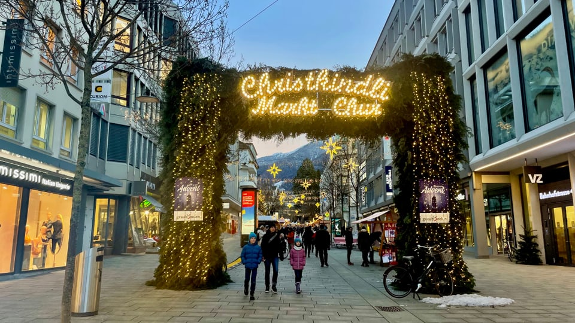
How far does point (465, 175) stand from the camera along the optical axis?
74.3 ft

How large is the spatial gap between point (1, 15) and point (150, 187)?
59.5 feet

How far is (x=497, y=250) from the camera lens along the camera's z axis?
24.3 m

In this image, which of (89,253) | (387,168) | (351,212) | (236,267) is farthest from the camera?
(351,212)

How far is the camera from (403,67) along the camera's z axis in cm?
1109

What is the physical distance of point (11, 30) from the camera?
11.7 m

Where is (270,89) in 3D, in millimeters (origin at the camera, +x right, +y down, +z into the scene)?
(-452, -1912, 10750)

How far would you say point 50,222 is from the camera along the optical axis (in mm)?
15352

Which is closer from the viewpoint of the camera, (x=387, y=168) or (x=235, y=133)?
(x=235, y=133)

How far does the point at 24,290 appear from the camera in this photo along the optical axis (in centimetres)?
1041

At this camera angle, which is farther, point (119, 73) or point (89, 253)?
point (119, 73)

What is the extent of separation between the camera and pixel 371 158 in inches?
1959

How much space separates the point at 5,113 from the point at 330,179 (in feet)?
125

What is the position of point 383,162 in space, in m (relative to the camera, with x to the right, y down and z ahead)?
(9.76, 0.09, 41.19)

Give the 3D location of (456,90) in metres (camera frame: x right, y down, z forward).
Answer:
(9.76, -4.09, 23.41)

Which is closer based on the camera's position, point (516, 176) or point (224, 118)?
point (224, 118)

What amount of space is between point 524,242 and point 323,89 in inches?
534

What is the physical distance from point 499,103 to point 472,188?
537cm

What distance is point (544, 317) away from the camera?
762cm

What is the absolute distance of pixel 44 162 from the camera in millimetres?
12727

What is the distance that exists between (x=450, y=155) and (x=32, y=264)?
14.2 m

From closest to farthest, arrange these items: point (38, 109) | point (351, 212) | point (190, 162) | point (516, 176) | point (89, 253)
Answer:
point (89, 253) < point (190, 162) < point (38, 109) < point (516, 176) < point (351, 212)

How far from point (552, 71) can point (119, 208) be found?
22542mm
